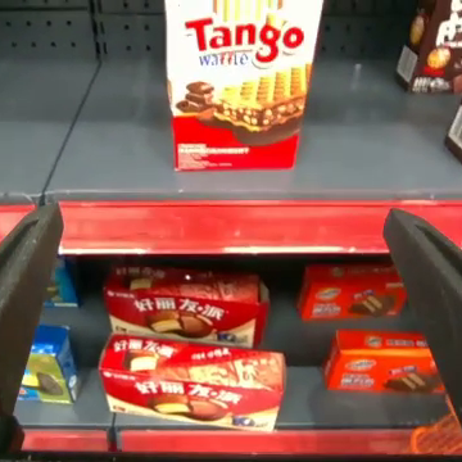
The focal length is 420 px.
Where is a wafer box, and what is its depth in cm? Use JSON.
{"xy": [240, 40], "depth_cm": 27.9}
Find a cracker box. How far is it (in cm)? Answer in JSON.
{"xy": [177, 380], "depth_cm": 52.6}
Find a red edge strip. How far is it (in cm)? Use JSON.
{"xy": [186, 226], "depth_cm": 32.3}
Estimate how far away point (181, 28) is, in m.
0.272
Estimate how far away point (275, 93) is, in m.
0.307
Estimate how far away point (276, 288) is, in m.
0.775
